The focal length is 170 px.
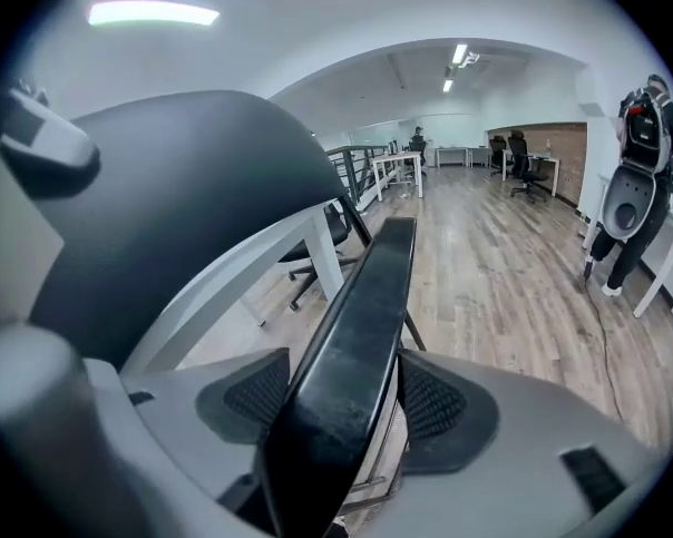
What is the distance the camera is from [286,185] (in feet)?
0.77

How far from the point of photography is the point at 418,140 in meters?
3.74

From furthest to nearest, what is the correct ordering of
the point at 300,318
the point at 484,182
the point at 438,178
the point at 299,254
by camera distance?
the point at 438,178 → the point at 484,182 → the point at 300,318 → the point at 299,254

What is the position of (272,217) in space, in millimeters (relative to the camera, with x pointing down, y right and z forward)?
(-73, -92, 228)

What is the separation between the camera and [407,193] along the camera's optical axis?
3006 millimetres

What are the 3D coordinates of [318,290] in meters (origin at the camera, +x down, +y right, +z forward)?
(0.165, -0.143, 1.301)

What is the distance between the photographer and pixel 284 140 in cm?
21.7

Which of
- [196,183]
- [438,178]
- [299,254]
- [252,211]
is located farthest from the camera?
[438,178]

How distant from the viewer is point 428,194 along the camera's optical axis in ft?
8.92

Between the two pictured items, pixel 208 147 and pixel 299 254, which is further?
pixel 299 254

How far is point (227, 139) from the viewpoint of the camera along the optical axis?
156mm

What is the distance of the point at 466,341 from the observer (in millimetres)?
668

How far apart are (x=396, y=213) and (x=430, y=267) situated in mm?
1316

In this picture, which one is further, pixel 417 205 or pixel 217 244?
pixel 417 205

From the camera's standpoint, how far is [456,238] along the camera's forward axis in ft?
4.53

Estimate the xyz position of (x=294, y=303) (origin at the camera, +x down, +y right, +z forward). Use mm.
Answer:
(240, -290, 1142)

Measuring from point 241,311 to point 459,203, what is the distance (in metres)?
3.07

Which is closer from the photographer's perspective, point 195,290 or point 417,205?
point 195,290

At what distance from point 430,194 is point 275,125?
327.2 centimetres

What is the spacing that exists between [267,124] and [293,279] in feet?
4.47

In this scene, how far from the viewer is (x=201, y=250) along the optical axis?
0.15m

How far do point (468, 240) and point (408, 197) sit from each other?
5.761ft

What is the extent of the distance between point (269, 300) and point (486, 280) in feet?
5.42
